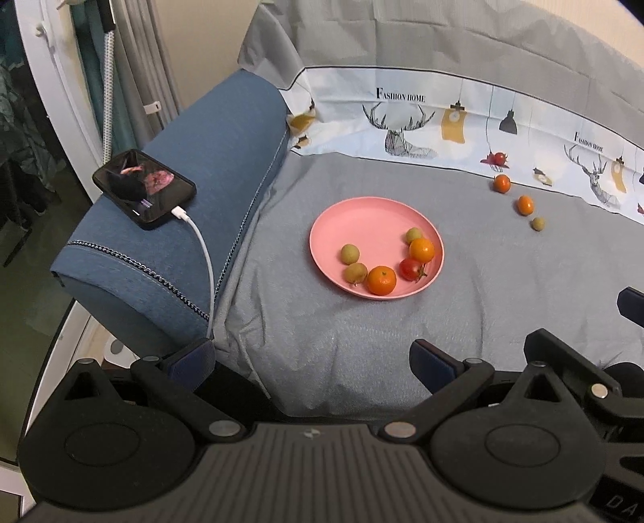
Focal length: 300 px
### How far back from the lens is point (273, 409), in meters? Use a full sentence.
From the lens, point (273, 409) is about 0.337 metres away.

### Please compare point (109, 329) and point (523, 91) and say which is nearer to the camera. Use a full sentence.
Checking point (109, 329) against point (523, 91), the one with less depth is point (109, 329).

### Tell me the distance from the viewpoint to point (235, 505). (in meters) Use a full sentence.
The distance from the camera to point (235, 505) is 0.037 metres.

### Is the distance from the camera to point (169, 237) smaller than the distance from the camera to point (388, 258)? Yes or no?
yes

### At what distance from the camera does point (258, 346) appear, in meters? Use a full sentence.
Point (258, 346) is at a depth of 0.351 metres.

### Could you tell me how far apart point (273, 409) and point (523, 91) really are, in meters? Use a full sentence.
The estimated distance from point (523, 91) to point (273, 409) is 0.900 metres.

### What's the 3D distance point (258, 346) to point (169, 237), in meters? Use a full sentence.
The straight-line distance between point (258, 346) and point (169, 237) is 0.165 metres.

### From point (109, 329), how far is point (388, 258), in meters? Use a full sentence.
Point (109, 329) and point (388, 258) sit about 0.403 metres from each other.

